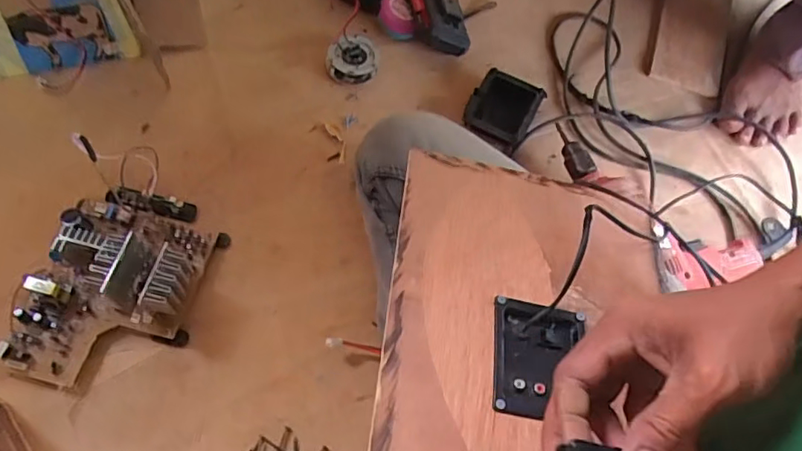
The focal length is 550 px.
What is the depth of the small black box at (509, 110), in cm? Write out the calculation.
Edge pixels: (518, 78), (483, 138)
Actual size ≈ 9.3 cm
Apparent size = sqrt((518 - 483)^2 + (138 - 78)^2) = 69 px
Depth = focal length * actual size / apparent size = 550 * 9.3 / 69 = 74.1 cm
